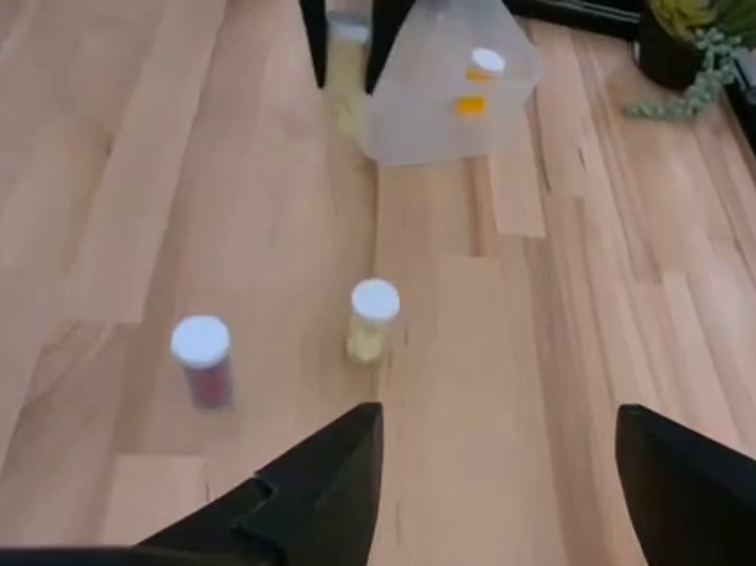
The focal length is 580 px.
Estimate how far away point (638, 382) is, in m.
0.41
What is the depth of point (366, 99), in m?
0.32
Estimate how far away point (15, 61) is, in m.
0.42
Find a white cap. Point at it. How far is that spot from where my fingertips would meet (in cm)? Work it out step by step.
Where the fingertips would meet: pixel (508, 425), depth ≈ 10.9 cm
White cap: pixel (199, 339), depth ≈ 28.1 cm
Forward = object depth - fingertip depth = 28.1 - 10.9 = 17.2 cm
Right of the fingertips ≈ -13.3 cm
Down from the fingertips ≈ -1.2 cm
Total distance = √(forward² + right² + down²) = √(17.2² + (-13.3)² + (-1.2)²) = 21.8 cm
